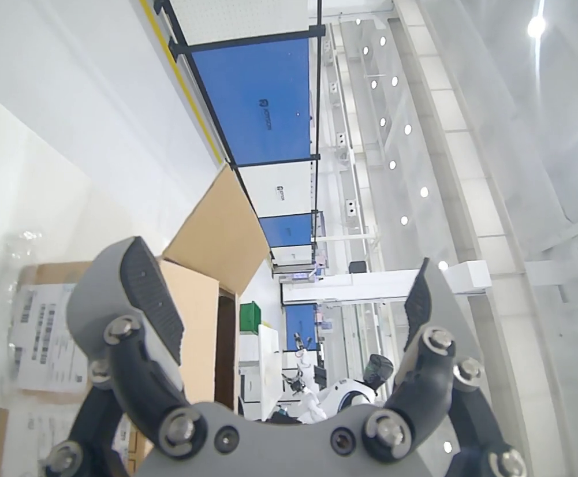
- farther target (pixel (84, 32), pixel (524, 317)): Pixel (524, 317).
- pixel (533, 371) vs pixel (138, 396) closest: Pixel (138, 396).
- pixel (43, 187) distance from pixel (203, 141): 2.60 meters.
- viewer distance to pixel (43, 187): 0.31 meters.
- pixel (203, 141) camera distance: 2.69 meters.
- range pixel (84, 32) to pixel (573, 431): 6.94 meters.
